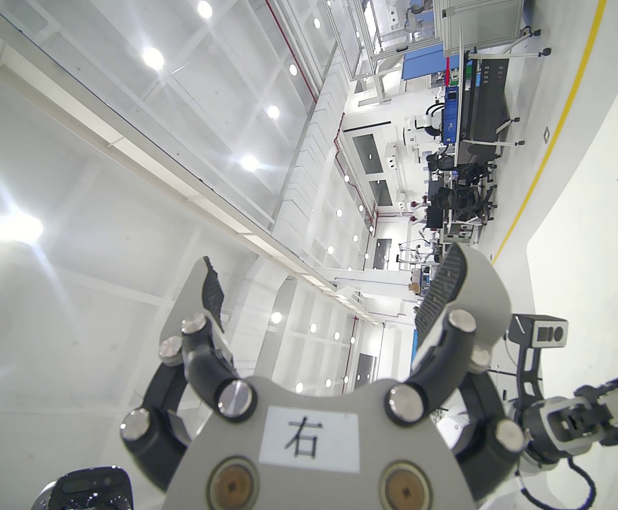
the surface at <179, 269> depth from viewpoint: 3.70m
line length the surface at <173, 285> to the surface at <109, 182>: 1.71m
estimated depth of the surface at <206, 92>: 3.97m
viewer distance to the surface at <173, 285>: 3.60m
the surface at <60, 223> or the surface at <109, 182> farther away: the surface at <109, 182>
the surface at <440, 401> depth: 0.07m
